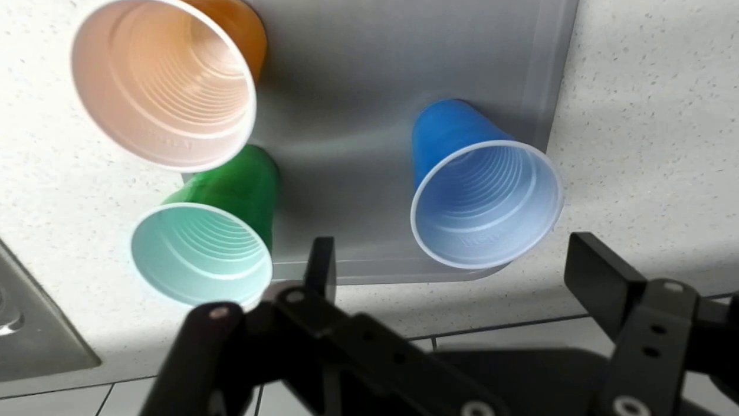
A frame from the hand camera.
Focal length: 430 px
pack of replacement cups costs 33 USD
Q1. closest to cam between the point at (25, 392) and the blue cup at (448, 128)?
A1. The blue cup at (448, 128)

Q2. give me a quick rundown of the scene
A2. Colored plastic cups with pale insides are lying on and around a grey metallic surface on a speckled light countertop. Black gripper fingers show along the bottom, and part of a metal fixture is visible at the lower left.

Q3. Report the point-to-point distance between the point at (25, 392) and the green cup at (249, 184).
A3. About 50.0cm

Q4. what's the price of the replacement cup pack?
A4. The replacement cup pack costs 33 USD.

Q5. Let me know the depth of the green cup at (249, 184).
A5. About 31.2cm

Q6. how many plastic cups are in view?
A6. There are three plastic cups.

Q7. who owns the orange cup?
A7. Can't tell from the photo.

